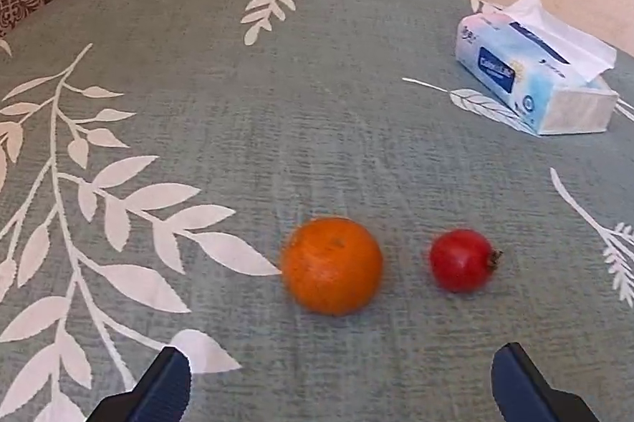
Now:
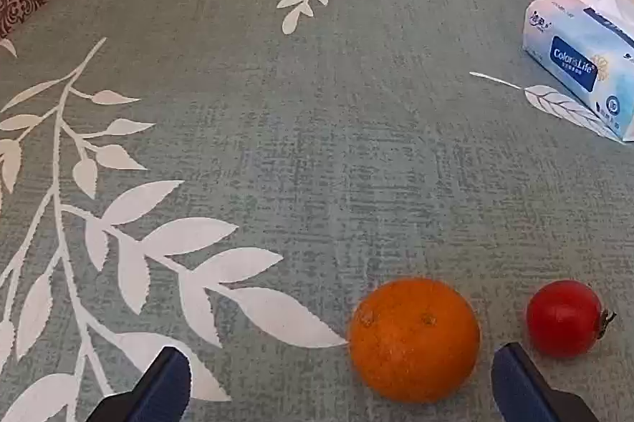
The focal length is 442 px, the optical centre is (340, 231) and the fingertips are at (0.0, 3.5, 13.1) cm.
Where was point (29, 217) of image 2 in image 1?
[30, 182]
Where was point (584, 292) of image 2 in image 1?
[477, 237]
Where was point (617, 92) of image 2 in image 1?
[531, 92]
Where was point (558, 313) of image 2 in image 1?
[455, 254]
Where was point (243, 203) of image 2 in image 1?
[205, 172]
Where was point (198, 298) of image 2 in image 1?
[168, 240]
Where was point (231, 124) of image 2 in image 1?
[197, 114]
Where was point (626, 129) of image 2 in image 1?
[540, 124]
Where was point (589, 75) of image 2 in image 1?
[508, 79]
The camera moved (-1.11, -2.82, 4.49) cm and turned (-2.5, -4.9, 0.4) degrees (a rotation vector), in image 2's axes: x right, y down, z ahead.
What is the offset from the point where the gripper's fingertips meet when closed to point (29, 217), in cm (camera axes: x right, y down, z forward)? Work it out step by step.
In image 1: (30, 182)
Lens distortion: too large to triangulate
Depth by eye ≈ 16.3 cm
Right of the camera ≈ -14.0 cm
Down from the camera ≈ -0.6 cm
From the fingertips = (right, down, depth) − fingertips = (-14.0, -0.6, 16.3) − (0.0, 3.5, 13.1) = (-14.0, -4.1, 3.2) cm
Between the fingers? no
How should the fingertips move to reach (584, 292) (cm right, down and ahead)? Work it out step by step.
In image 1: (477, 237)
Lens distortion: too large to triangulate
Depth by eye ≈ 13.9 cm
Right of the camera ≈ 8.7 cm
Down from the camera ≈ 2.2 cm
From the fingertips = (right, down, depth) − fingertips = (8.7, 2.2, 13.9) − (0.0, 3.5, 13.1) = (8.7, -1.3, 0.8) cm
Between the fingers? no
